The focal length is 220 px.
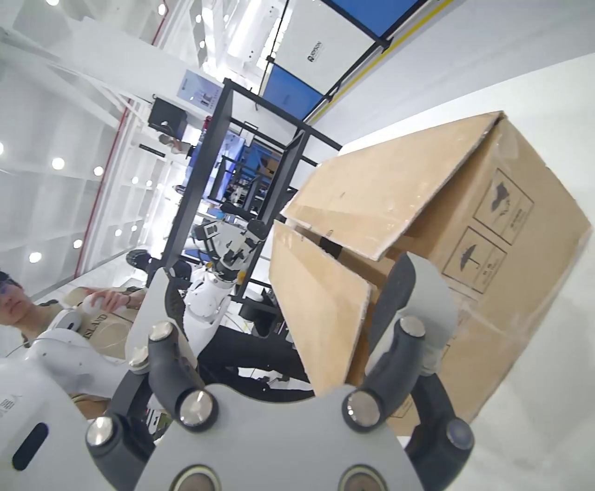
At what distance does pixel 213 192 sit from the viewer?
5.996 feet

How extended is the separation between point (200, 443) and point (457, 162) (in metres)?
0.175

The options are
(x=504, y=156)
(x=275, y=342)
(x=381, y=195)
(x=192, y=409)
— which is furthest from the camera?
(x=275, y=342)

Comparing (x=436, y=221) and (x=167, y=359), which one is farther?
(x=436, y=221)

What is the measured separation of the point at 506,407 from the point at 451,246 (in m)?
0.187

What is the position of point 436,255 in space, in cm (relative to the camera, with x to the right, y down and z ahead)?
(8.8, 0.6, 13.7)

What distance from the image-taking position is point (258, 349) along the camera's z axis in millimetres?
945

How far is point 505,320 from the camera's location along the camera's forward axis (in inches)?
6.90

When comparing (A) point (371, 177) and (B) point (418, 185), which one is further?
(A) point (371, 177)

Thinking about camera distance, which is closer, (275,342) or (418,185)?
(418,185)

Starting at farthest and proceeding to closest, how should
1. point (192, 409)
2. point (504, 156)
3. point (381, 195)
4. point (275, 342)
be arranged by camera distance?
point (275, 342), point (381, 195), point (504, 156), point (192, 409)

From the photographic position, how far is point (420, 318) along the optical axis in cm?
7.6

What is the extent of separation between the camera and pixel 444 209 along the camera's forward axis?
0.141 metres

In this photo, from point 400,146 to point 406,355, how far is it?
18.9 cm

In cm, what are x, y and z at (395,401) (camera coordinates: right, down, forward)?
(2.8, 4.3, 6.1)

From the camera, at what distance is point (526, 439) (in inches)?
6.73

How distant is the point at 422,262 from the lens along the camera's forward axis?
0.090m

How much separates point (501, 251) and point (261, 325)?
1438 millimetres

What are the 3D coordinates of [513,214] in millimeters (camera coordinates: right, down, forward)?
(148, -21, 143)

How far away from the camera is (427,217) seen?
0.493 ft

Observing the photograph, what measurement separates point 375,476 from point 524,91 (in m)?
0.432

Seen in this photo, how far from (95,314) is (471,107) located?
3.900ft

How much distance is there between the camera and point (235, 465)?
2.12 inches
